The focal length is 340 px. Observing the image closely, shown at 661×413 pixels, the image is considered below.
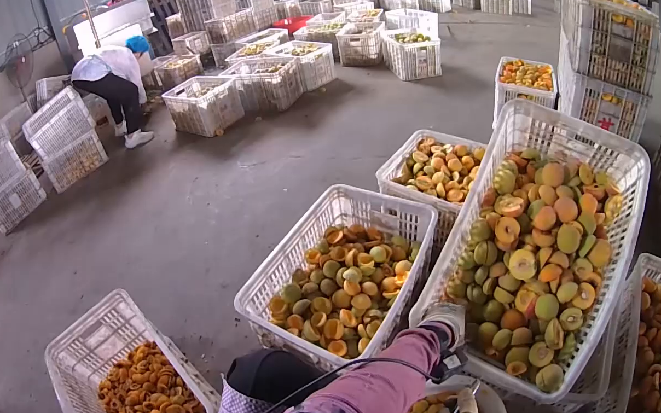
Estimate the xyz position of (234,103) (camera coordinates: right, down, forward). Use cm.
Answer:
(-63.9, -68.4, 211.1)

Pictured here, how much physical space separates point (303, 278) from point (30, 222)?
2.094m

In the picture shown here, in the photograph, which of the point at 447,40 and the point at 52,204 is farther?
the point at 447,40

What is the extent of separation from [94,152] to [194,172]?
99.8 centimetres

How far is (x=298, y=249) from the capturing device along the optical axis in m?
0.964

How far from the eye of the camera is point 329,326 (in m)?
0.824

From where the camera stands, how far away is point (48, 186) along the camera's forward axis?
2.028 m

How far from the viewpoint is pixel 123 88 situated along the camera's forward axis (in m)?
2.008

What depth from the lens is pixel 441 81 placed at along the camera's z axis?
227.2 cm

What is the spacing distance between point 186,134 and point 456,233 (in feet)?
6.833

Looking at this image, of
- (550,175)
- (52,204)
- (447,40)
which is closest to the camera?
(550,175)

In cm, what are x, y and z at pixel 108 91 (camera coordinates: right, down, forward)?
(-171.5, -86.4, 207.1)

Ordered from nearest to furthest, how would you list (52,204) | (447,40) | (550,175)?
(550,175) < (52,204) < (447,40)

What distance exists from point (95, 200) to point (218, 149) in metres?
0.904

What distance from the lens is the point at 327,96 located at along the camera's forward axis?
7.587 ft

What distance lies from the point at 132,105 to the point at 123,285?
153.6 cm

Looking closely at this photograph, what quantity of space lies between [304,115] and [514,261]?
5.781 feet

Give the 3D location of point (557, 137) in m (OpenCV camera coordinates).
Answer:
(0.499, -0.138, 0.600)

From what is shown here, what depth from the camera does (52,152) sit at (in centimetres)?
174.3

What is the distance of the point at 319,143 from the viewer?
183.3 centimetres

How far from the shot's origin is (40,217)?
1.696 m

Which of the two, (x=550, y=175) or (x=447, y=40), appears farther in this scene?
(x=447, y=40)
